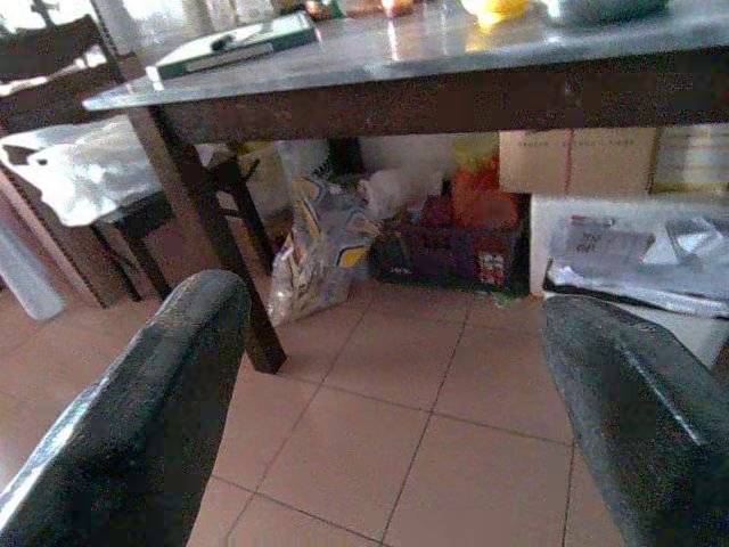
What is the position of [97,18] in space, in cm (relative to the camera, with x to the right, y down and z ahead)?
(-87.3, -80.5, 147.2)

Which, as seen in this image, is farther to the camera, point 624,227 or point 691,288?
point 624,227

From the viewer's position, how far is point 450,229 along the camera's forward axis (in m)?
1.193

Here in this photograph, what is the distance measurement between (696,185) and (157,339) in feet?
3.697

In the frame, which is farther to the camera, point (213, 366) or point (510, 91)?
point (510, 91)

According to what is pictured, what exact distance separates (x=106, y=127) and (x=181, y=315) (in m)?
1.317

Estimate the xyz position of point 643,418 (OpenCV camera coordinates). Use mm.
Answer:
(41, 22, 69)

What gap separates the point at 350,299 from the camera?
1.354 meters

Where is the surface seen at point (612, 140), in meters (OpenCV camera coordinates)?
(0.484, -0.258, 0.918)

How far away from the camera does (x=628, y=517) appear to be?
73mm

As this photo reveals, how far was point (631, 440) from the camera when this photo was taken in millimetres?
71

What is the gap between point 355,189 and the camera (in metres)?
1.266

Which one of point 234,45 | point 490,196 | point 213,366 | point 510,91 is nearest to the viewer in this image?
point 213,366

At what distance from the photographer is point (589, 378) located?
0.084 m

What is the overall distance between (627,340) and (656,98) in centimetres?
48.6

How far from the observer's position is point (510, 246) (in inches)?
45.46

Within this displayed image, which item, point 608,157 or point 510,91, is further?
point 608,157

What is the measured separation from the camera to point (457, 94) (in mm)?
526

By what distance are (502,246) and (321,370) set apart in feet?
1.801

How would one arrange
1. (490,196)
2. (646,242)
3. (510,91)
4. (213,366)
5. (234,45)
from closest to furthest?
(213,366) < (510,91) < (234,45) < (646,242) < (490,196)

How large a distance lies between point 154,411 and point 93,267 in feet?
5.419

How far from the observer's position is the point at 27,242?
1.489m

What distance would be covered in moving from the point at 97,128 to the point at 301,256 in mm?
615
